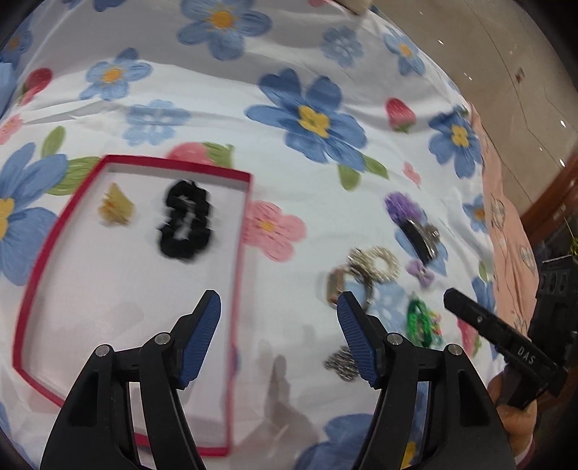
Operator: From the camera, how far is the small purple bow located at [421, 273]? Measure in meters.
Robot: 0.288
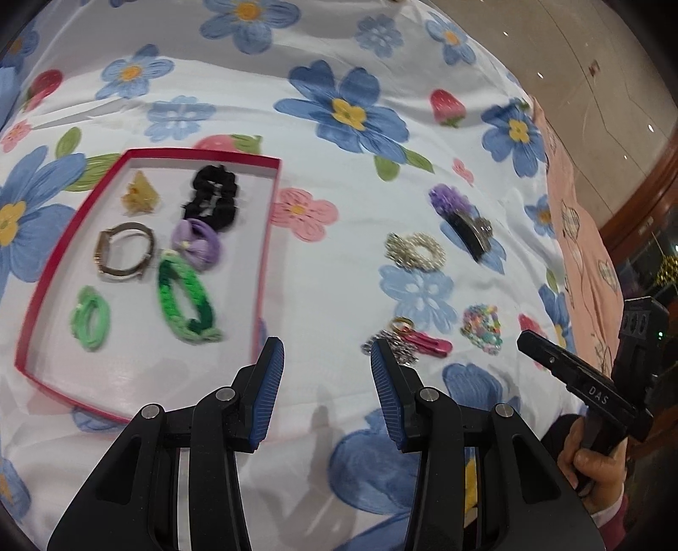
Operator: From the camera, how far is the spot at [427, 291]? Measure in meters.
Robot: 0.286
